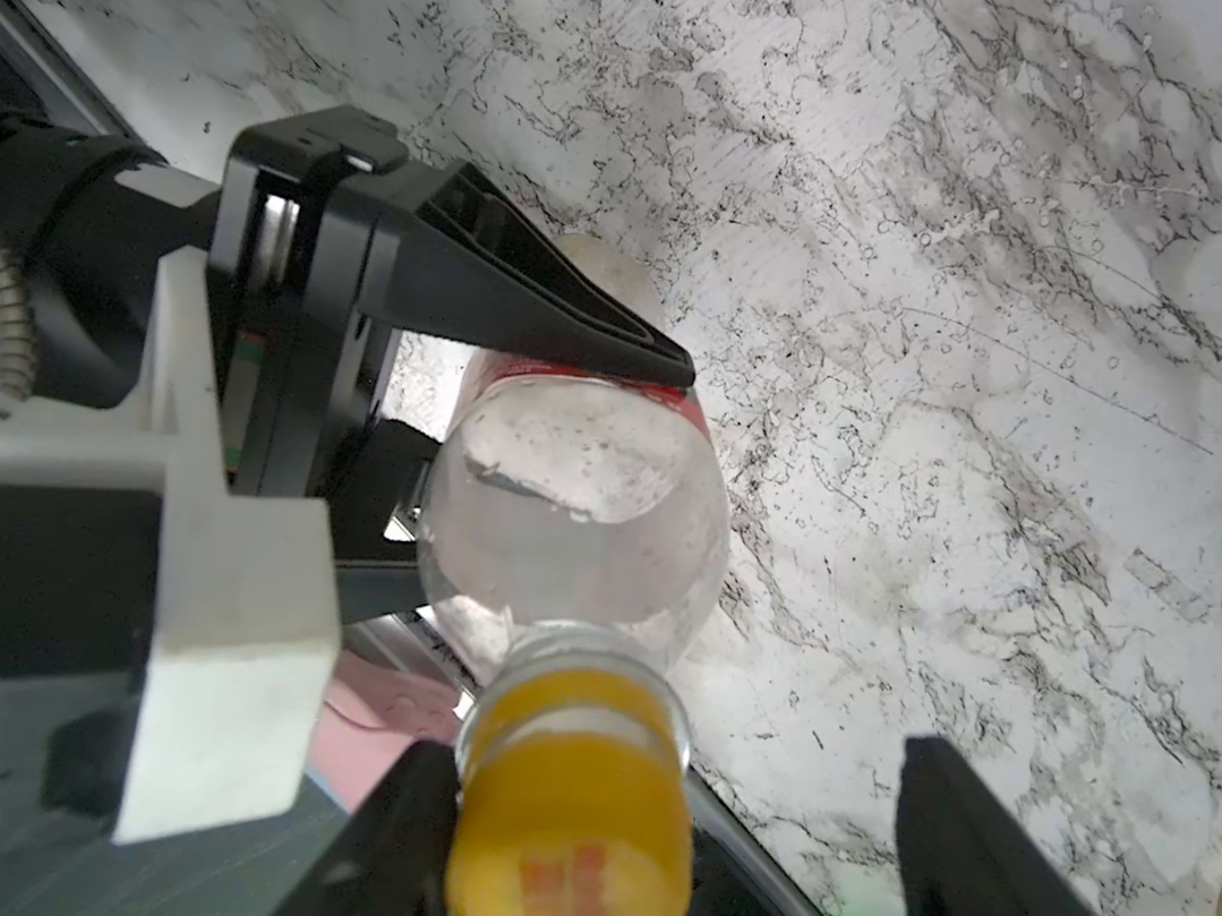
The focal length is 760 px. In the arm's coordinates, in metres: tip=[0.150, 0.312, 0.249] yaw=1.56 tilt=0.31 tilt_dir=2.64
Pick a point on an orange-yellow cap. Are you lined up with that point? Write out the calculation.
Orange-yellow cap: pixel (571, 864)
Spot straight below the gripper: (695, 793)
Error right in the image: about -0.015 m
Error up in the image: about 0.000 m
Image right, in the arm's axes = (cos(yaw), sin(yaw)) = (cos(1.56), sin(1.56)) = (0.011, 1.000)
Image up, in the arm's axes = (-sin(yaw), cos(yaw)) = (-1.000, 0.011)
Move = error right * image right + error up * image up = -0.015 * (0.011, 1.000) + 0.000 * (-1.000, 0.011) = (0.000, -0.015) m
Goal = tip + move = (0.150, 0.312) + (0.000, -0.015) = (0.150, 0.297) m
Length of the move = sqrt(0.000^2 + (-0.015)^2) = 0.015 m
Lined up (within 0.02 m)? 0.015 < 0.02, so yes
